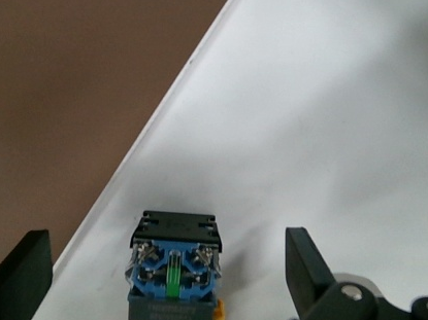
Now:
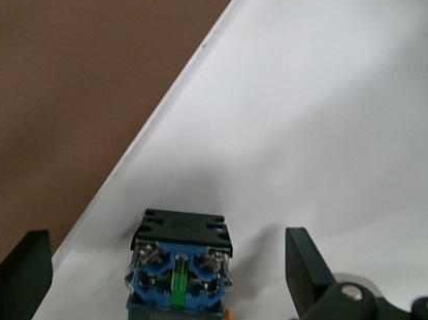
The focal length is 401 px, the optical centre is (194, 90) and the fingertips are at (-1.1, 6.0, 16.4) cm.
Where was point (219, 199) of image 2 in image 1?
[211, 199]
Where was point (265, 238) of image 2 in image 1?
[254, 233]
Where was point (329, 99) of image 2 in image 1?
[310, 104]
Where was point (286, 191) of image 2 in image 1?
[274, 191]
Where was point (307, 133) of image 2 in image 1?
[291, 136]
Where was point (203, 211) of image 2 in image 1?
[196, 211]
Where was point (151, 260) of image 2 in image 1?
[147, 257]
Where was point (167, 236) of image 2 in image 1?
[162, 235]
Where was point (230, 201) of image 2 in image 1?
[221, 201]
